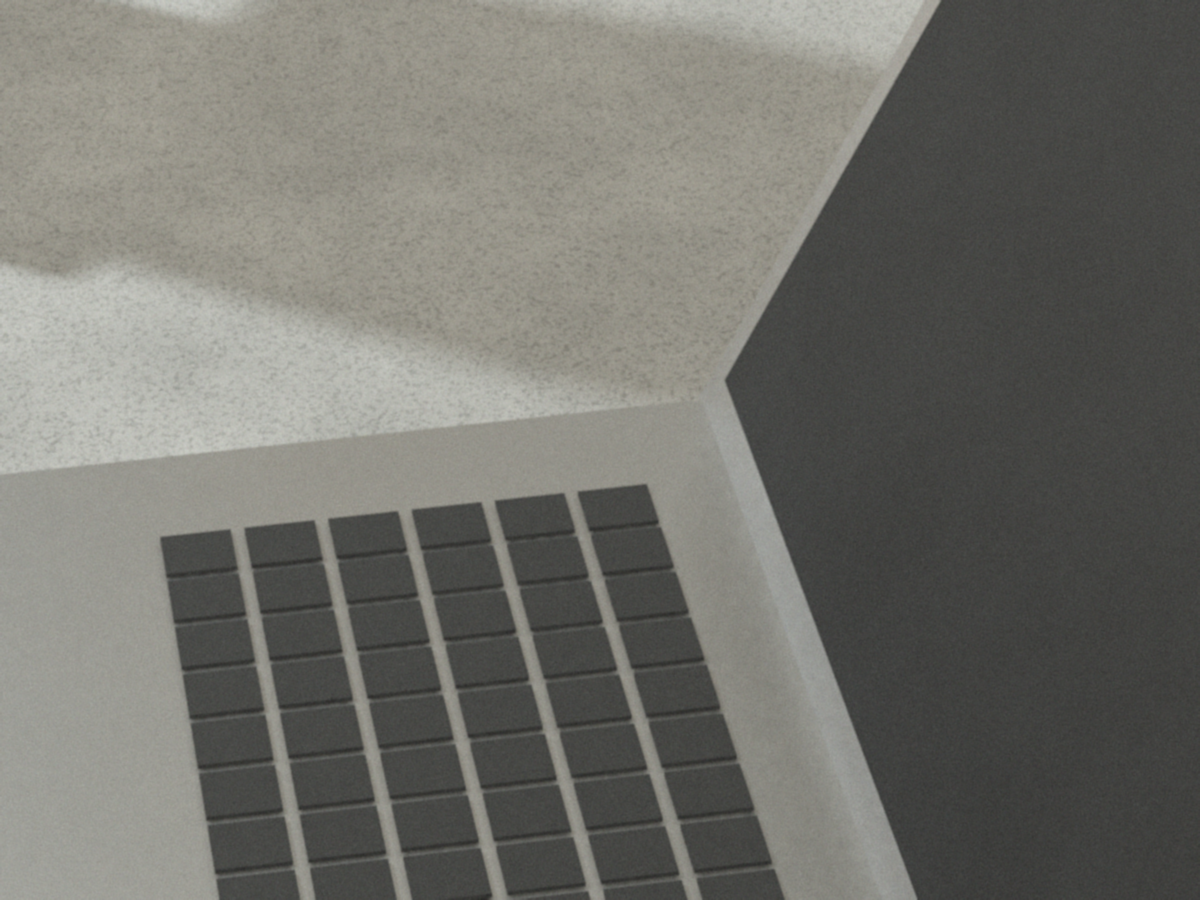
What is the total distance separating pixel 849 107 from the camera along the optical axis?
130.6 centimetres

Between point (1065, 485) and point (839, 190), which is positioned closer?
point (1065, 485)

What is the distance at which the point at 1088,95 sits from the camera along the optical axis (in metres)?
1.017

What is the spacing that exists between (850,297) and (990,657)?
143mm

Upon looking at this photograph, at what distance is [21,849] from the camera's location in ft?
3.297

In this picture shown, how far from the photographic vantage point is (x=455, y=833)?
1004 mm

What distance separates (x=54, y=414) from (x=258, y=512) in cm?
8.6

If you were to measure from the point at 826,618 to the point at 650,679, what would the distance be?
40mm

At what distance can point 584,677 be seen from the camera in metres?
1.054

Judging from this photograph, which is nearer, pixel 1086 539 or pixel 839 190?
pixel 1086 539

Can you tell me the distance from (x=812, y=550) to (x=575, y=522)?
2.60 inches

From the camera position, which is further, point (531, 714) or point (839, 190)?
point (839, 190)

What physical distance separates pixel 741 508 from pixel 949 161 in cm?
9.7

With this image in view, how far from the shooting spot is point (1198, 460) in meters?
0.922

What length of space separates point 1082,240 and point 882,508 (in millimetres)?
80

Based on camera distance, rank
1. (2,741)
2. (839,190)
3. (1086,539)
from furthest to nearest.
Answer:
(839,190)
(2,741)
(1086,539)

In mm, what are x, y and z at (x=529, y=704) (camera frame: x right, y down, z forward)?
(-15, 54, 1044)

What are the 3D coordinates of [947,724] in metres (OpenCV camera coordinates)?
(0.069, 0.055, 0.980)

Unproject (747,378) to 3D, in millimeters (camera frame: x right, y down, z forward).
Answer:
(34, -16, 1131)

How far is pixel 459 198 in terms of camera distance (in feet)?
4.160

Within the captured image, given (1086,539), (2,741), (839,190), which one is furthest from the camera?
(839,190)

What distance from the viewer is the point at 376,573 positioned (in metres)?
1.090

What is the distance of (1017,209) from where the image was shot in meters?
1.030
